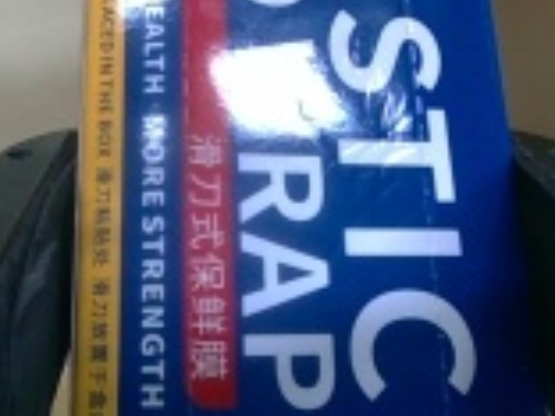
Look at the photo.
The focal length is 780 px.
The distance between the lens and the blue plastic food wrap box located at (311, 154) is 3.3 inches.
The distance between the lens and pixel (158, 200) is 3.2 inches.
The distance between the lens and pixel (474, 126) is 3.5 inches.
The distance between the lens and pixel (371, 208) is 3.4 inches.
The distance between the lens and pixel (140, 350) is 3.0 inches.
The distance between the lens and pixel (158, 339) is 3.0 inches.
